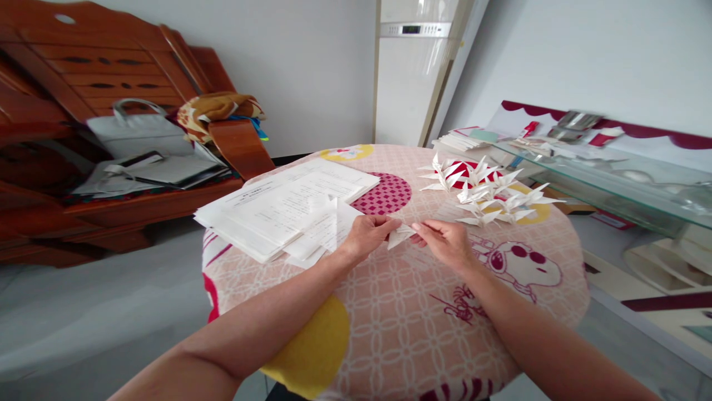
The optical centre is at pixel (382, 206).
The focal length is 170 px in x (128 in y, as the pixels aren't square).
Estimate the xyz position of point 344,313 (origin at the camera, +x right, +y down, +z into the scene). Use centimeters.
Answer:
(-5.5, 20.7, 25.4)

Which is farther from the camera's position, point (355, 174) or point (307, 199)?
point (355, 174)

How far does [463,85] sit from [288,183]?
140.0cm

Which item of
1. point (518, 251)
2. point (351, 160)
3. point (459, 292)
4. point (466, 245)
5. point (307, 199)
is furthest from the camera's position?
point (351, 160)

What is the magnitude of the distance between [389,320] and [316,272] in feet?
0.463

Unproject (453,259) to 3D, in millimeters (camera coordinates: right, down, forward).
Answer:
(101, 100, 248)

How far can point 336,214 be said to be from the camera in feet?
1.293

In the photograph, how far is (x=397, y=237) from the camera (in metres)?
0.303

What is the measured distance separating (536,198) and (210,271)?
0.720m

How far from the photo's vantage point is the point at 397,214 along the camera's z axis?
1.385 ft

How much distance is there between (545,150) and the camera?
0.703 m

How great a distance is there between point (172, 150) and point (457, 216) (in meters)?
1.305

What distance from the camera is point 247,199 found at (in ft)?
1.388

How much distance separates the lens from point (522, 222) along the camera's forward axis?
42.3 centimetres

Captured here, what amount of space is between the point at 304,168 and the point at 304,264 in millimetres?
387

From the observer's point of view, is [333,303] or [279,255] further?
[279,255]

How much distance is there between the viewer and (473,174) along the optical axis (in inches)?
19.75

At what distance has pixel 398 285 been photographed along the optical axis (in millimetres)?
290

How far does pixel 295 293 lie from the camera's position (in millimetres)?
223

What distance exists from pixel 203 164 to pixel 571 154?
151.7 cm

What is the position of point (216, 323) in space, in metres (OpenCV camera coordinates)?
(-0.190, 0.178, 0.200)

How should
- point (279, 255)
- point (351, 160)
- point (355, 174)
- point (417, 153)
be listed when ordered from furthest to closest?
point (417, 153) → point (351, 160) → point (355, 174) → point (279, 255)

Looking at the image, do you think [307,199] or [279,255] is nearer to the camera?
[279,255]
